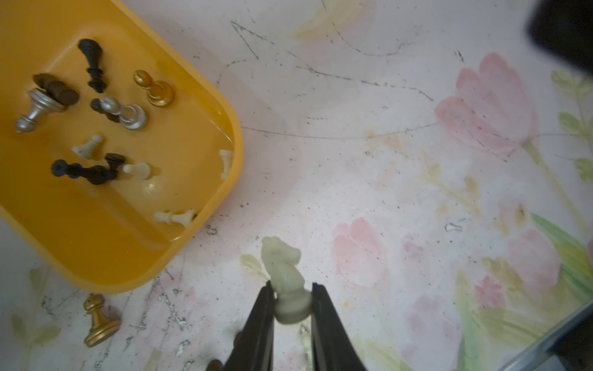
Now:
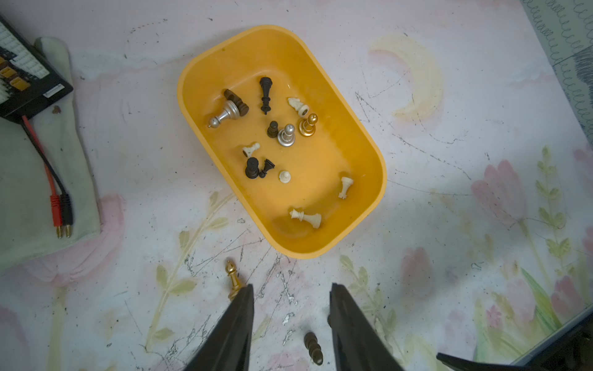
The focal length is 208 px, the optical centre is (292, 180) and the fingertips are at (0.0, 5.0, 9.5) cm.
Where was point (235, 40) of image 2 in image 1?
out of view
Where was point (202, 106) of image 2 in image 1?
[14, 106]
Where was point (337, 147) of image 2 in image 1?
[207, 112]
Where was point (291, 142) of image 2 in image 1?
[138, 121]
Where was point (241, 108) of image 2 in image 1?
[57, 95]
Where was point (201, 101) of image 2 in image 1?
[11, 99]
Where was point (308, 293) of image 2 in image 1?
[203, 313]
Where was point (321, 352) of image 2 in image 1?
out of view
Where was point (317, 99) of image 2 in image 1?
[159, 52]
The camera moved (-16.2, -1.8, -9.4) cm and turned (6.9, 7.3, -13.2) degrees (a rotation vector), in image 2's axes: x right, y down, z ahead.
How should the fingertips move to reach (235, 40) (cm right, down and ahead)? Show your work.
Match in image 1: out of view, so can't triangulate
Depth by eye ≈ 23.9 cm
Right of the camera ≈ -6.6 cm
Down from the camera ≈ -15.1 cm
Offset = (right, down, depth) - fingertips = (-6.6, -15.1, 23.9) - (0.0, 5.0, 9.5) = (-6.6, -20.1, 14.4) cm
Between the fingers? no
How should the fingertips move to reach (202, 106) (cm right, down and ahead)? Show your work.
Match in image 1: (14, 106)
Lens distortion: small
Without the rotation = (14, 106) rotated by (-6.9, -7.3, 13.2) degrees = (-27, 50)
Disparity in x = -27 - 202 = -229 px
Pixels from centre = -27 - 292 = -319 px
Depth = (focal length * move right - pixels from centre * move ahead) / disparity = (208 * (-16.2) - (-319) * (-9.4)) / (-229) = (-3369.6 - 2998.6) / (-229) = -6368.2 / (-229) = 27.8 cm
Right of the camera ≈ -12.0 cm
Down from the camera ≈ -9.3 cm
Offset = (right, down, depth) - fingertips = (-12.0, -9.3, 27.8) - (0.0, 5.0, 9.5) = (-12.0, -14.3, 18.3) cm
Between the fingers? no
